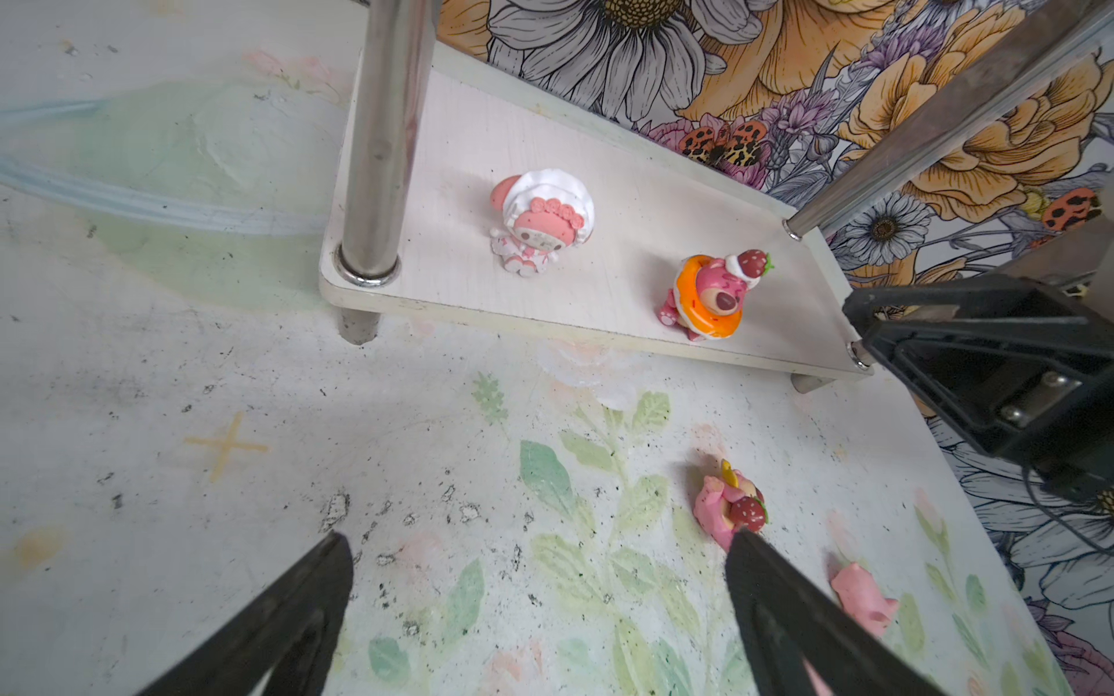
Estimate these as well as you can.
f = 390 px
Operator: What's the depth of the toy at pixel (x=543, y=201) in this frame, in mm?
Robot: About 196 millimetres.
Operator: What's the overall length of the toy at pixel (x=543, y=201), in mm?
Robot: About 65 millimetres.
Operator: Give me the range from the camera to the yellow cross. In mm, please.
Robot: About 191 millimetres.
